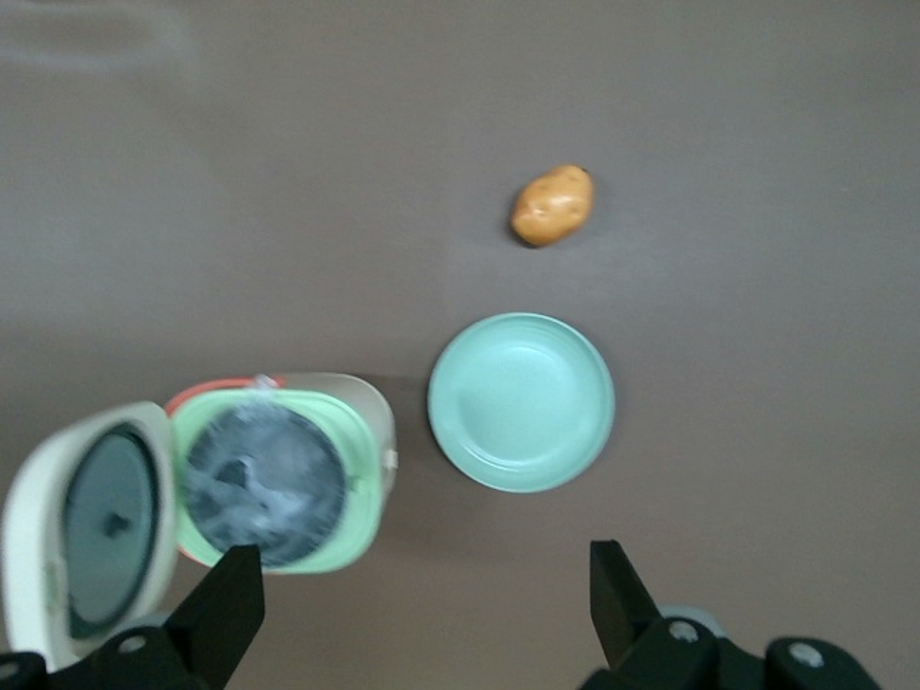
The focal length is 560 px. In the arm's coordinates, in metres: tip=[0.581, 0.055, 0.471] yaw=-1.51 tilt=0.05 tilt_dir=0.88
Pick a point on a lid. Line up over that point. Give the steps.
Lid: pixel (88, 525)
Spot straight below the gripper: (474, 353)
Offset right in the picture ≈ -0.261 m
Offset up in the picture ≈ -0.084 m
Picture right, in the arm's axes = (cos(yaw), sin(yaw)) = (cos(-1.51), sin(-1.51)) = (0.061, -0.998)
Picture up, in the arm's axes = (-sin(yaw), cos(yaw)) = (0.998, 0.061)
Move = offset right × picture right + offset up × picture up = -0.261 × (0.061, -0.998) + (-0.084) × (0.998, 0.061) = (-0.100, 0.255) m
Target = tip + move = (0.581, 0.055) + (-0.100, 0.255) = (0.481, 0.310) m
Length of the move = √((-0.100)² + 0.255²) = 0.274 m
Lined up already (within 0.02 m)? 0.274 ≥ 0.02, so no
